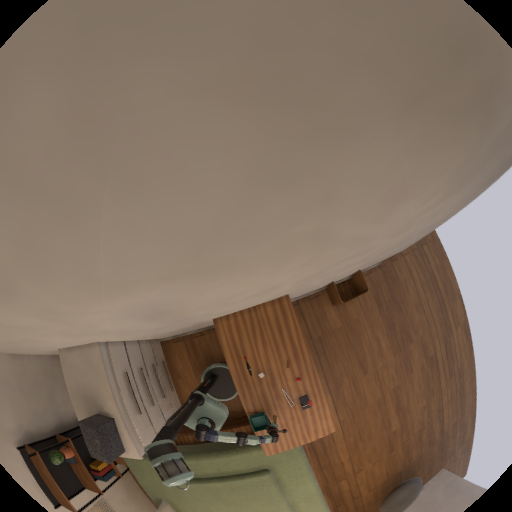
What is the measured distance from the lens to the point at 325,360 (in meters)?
1.967

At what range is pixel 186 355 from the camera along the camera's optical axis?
6.502 feet

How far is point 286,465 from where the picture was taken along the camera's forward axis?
1056 millimetres

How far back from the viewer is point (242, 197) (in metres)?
0.221

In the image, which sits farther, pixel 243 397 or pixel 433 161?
pixel 243 397

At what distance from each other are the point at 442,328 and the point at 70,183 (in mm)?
3826

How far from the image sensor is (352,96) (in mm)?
120

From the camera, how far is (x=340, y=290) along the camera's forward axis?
2243mm

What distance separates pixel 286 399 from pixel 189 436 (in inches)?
48.75

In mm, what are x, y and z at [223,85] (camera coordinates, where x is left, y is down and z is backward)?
(21, -111, -94)

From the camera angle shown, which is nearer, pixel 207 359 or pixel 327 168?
pixel 327 168

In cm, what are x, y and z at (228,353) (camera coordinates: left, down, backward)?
(20.1, 71.3, -132.4)

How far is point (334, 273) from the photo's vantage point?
133.2cm

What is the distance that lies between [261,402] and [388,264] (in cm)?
236.9

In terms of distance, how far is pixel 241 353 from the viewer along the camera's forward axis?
4.350ft

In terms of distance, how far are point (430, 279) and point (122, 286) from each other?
11.849 ft

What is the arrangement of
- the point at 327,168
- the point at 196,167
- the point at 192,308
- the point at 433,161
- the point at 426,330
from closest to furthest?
the point at 196,167 < the point at 327,168 < the point at 433,161 < the point at 192,308 < the point at 426,330

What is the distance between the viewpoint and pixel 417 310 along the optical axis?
212.3 cm

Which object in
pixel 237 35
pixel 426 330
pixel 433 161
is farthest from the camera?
pixel 426 330

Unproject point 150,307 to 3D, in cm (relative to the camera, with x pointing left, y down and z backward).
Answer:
(32.5, 15.9, -53.9)

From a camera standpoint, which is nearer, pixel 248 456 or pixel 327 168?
pixel 327 168

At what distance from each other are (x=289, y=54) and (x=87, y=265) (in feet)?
1.092

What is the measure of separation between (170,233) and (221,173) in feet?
0.358
